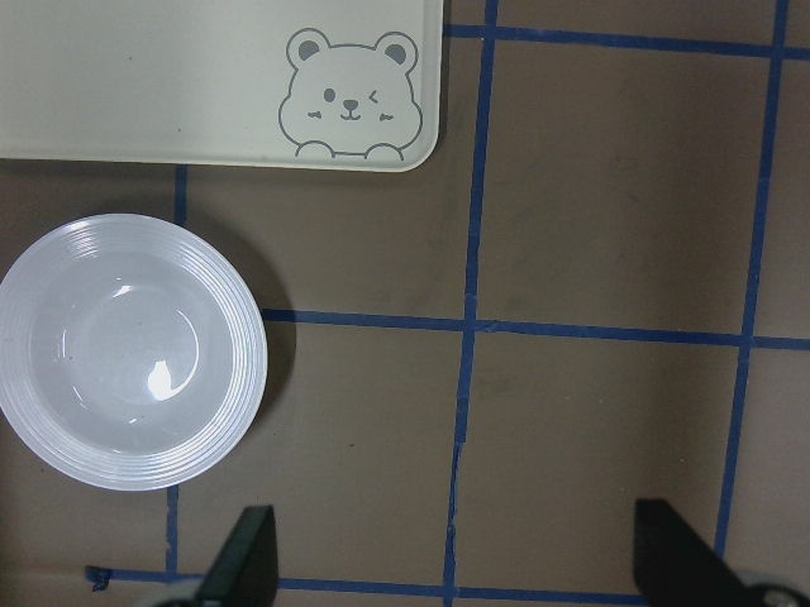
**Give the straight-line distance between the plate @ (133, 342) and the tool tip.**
409 millimetres

